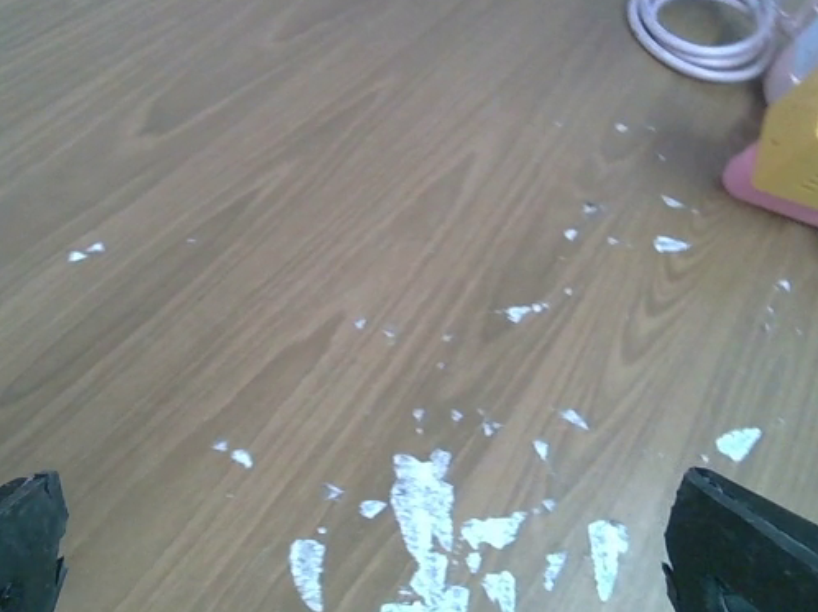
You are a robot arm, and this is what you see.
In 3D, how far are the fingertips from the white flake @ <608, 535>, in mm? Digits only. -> 229
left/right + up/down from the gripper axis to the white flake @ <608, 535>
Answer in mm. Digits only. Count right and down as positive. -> 109, 149
